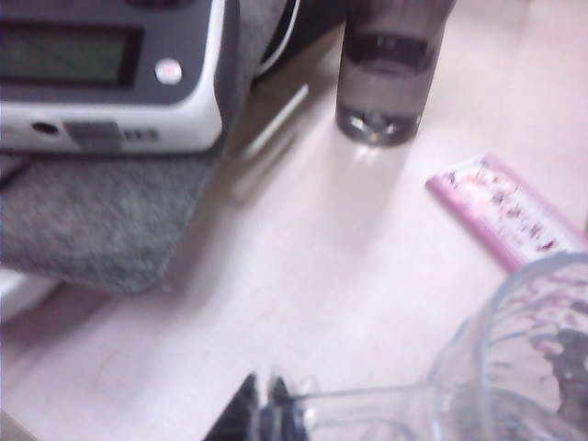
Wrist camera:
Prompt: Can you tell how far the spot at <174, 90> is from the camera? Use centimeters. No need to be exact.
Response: It's about 21 cm away.

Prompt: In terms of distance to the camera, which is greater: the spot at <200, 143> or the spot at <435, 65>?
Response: The farther one is the spot at <435, 65>.

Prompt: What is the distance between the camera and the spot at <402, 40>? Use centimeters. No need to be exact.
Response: Approximately 27 cm.

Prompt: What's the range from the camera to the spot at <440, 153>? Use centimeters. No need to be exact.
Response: About 33 cm from the camera.

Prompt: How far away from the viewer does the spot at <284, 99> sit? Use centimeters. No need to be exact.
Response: 37 cm from the camera.

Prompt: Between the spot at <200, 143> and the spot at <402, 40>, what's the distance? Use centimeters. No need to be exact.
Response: 15 cm or so.

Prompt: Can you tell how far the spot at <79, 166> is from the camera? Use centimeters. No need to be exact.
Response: Maybe 23 cm.

